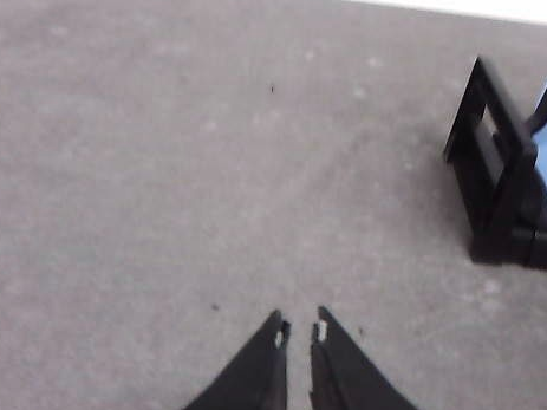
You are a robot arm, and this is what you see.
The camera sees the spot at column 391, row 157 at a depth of 39.4 cm.
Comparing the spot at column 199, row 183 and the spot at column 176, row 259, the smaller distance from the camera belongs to the spot at column 176, row 259.
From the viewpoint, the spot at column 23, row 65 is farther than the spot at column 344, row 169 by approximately 8.3 cm.
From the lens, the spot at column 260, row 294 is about 27.8 cm away.
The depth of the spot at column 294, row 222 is 32.6 cm.
